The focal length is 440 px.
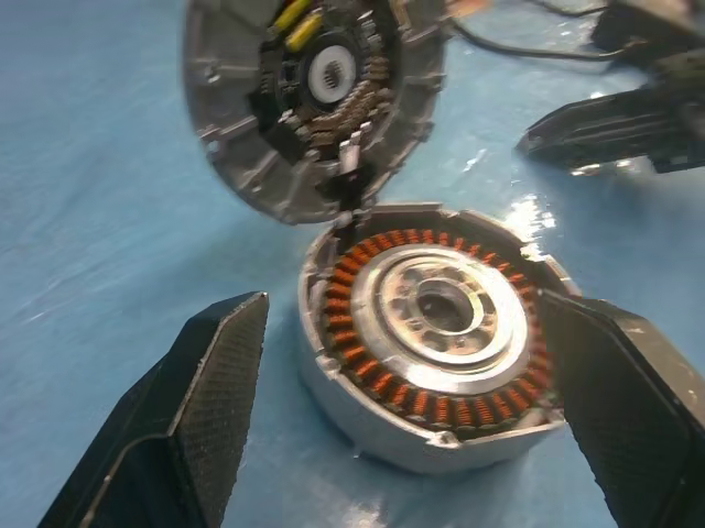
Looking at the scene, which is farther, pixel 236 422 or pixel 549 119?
pixel 549 119

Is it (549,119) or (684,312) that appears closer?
(684,312)

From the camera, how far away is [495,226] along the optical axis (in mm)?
163

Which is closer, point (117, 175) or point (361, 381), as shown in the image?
point (361, 381)

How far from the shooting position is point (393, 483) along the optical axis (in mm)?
134

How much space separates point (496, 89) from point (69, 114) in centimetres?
29.6

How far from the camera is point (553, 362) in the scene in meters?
0.095

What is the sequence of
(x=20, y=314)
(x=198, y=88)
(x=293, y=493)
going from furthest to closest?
(x=20, y=314) > (x=293, y=493) > (x=198, y=88)

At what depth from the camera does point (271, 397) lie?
14.5cm

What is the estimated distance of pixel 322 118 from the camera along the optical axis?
0.441 feet

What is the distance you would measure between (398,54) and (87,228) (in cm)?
14.0

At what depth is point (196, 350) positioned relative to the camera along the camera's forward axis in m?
0.072

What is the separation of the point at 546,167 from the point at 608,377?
0.237 meters

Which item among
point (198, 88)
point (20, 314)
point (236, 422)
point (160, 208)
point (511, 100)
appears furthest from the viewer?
point (511, 100)

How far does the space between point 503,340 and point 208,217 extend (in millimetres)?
134

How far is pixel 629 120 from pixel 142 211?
261 millimetres

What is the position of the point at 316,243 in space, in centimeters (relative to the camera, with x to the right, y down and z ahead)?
(-1.3, -0.8, 14.6)

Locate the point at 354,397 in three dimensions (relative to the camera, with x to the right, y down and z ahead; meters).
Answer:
(0.000, 0.033, 0.110)

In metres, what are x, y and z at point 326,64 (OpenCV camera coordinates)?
(-0.008, -0.060, 0.127)

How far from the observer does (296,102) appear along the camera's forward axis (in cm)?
12.6

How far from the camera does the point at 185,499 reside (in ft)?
0.205

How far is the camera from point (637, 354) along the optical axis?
0.068 meters

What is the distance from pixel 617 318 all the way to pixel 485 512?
0.286 feet
